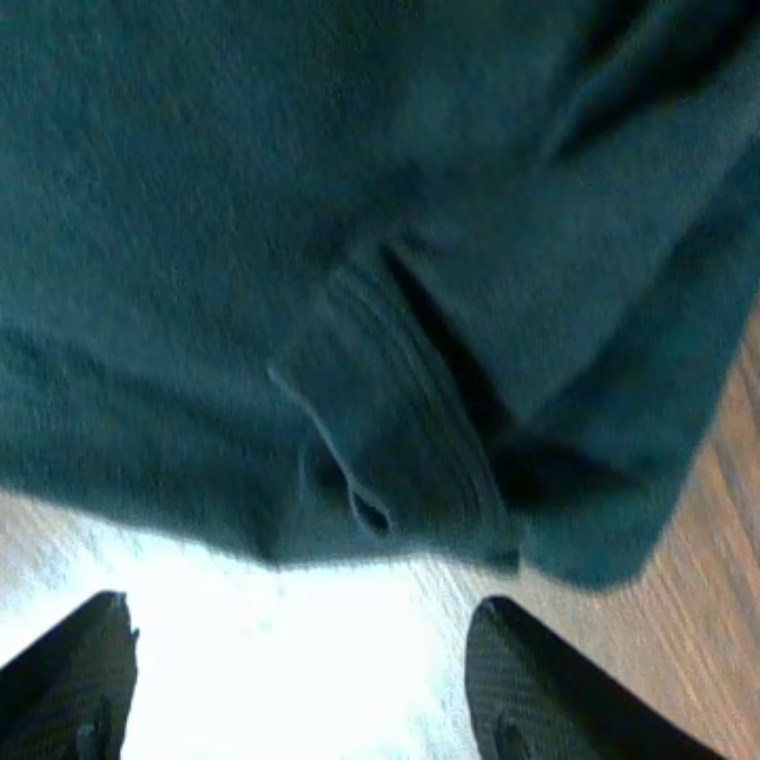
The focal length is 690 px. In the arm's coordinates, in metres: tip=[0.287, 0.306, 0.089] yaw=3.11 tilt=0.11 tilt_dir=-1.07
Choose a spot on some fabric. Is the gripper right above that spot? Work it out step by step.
Fabric: at (275, 275)
Going straight down, the gripper lands at: (320, 412)
Gap right in the picture ≈ -0.012 m
Gap up in the picture ≈ 0.033 m
Picture right, in the arm's axes = (cos(yaw), sin(yaw)) = (cos(3.11), sin(3.11)) = (-1.000, 0.032)
Picture up, in the arm's axes = (-sin(yaw), cos(yaw)) = (-0.032, -1.000)
Move = gap right × picture right + gap up × picture up = -0.012 × (-1.000, 0.032) + 0.033 × (-0.032, -1.000) = (0.011, -0.033) m
New position = tip + move = (0.287, 0.306) + (0.011, -0.033) = (0.298, 0.273) m
Length of the move = √(0.011² + (-0.033)²) = 0.035 m
Lined up (within 0.02 m)? 0.035 ≥ 0.02, so no
